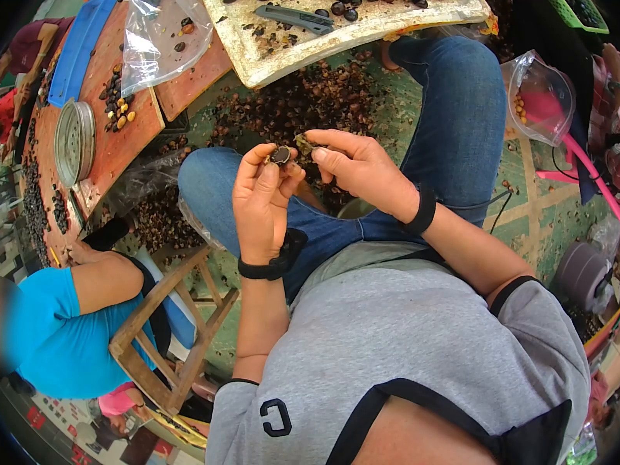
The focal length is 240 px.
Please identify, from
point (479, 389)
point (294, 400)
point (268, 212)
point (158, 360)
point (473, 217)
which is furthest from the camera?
point (158, 360)

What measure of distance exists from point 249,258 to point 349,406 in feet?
0.672

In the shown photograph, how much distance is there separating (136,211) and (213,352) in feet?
3.132

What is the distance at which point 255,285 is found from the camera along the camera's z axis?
31.4cm

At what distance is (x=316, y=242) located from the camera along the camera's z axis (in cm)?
41.0

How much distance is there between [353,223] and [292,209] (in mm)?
112

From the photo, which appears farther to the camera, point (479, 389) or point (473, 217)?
point (473, 217)

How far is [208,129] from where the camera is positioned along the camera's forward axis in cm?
74.4

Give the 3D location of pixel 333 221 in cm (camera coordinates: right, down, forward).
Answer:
(4.2, -2.0, 43.6)

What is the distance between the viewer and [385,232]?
14.16 inches

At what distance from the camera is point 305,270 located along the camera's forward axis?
41.5cm

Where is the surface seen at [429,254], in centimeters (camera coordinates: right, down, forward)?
(16.9, 3.2, 30.7)

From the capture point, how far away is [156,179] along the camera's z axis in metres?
0.730

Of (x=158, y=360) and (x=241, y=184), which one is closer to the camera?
(x=241, y=184)

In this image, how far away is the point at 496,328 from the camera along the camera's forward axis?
0.152 m

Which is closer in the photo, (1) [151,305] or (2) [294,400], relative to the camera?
(2) [294,400]

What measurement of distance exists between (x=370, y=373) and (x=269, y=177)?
0.726 ft

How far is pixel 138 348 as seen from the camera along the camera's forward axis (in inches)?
17.56

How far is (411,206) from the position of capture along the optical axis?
9.34 inches

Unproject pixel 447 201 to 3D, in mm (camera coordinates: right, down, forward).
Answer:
(195, -45, 297)

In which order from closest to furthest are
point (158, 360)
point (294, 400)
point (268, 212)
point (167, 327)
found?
point (294, 400) → point (268, 212) → point (158, 360) → point (167, 327)

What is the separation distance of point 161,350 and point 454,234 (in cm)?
79.1

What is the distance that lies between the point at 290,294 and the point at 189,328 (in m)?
0.374
